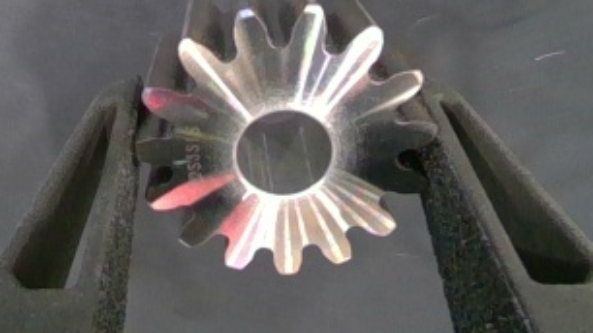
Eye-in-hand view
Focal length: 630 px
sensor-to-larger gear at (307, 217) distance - 11.1cm
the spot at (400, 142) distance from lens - 10.6cm
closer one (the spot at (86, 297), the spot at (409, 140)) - The spot at (86, 297)
